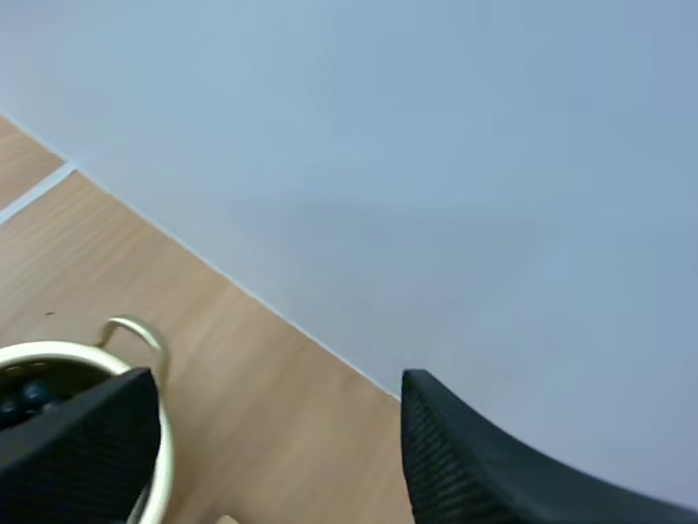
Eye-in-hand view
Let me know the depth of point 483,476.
About 7.0 cm.
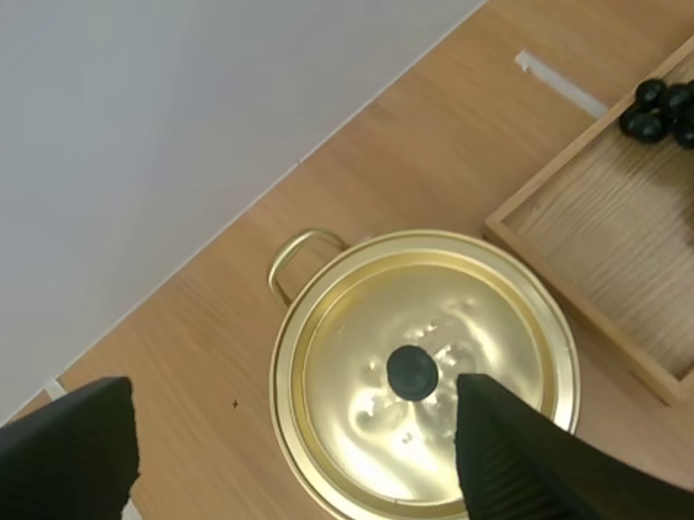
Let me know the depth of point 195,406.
About 41.8 cm.
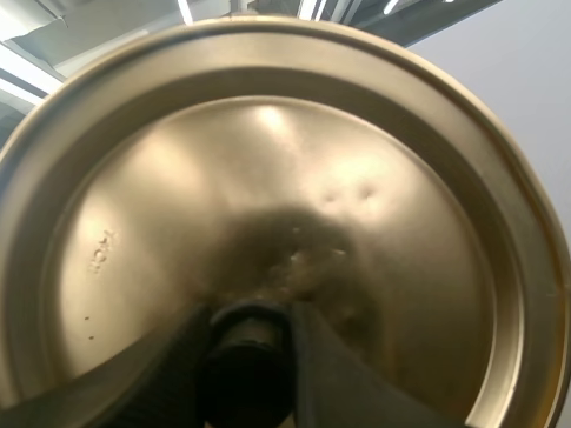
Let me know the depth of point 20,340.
About 14.9 cm.
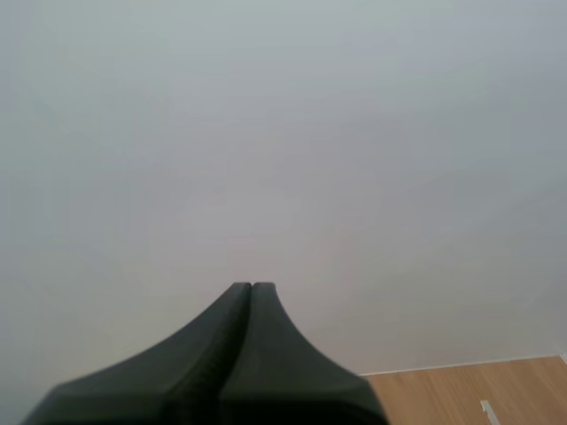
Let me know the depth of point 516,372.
About 54.5 cm.
